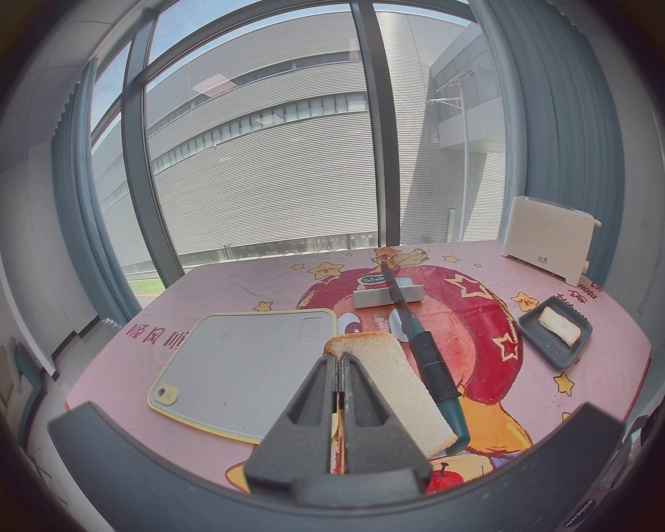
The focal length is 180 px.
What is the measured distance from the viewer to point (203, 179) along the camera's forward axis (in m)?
0.79

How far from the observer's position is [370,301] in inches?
11.40

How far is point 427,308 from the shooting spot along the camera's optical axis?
10.62 inches

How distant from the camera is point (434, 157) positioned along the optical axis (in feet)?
2.13

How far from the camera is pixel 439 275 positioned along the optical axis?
1.154ft

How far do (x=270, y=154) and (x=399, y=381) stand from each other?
90.7cm

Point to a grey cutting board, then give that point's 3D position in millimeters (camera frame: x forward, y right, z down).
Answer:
(235, 368), at (201, -126, 133)

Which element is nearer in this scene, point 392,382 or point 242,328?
point 392,382

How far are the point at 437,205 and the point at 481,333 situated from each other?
2.351 feet

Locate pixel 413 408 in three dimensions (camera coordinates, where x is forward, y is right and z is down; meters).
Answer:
(0.066, 0.038, 0.066)

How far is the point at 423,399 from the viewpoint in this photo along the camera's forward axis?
6.9 cm

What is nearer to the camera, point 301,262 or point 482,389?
point 482,389

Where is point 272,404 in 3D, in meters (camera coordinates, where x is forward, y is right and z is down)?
(0.158, -0.063, 0.145)

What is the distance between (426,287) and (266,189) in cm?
80.1

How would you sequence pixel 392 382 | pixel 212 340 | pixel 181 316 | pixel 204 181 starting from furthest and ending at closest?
pixel 204 181 → pixel 181 316 → pixel 212 340 → pixel 392 382

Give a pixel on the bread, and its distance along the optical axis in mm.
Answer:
(398, 388), 74 mm

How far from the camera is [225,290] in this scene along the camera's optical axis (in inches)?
15.51

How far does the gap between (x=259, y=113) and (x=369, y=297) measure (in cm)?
90.0

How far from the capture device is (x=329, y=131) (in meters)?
0.65
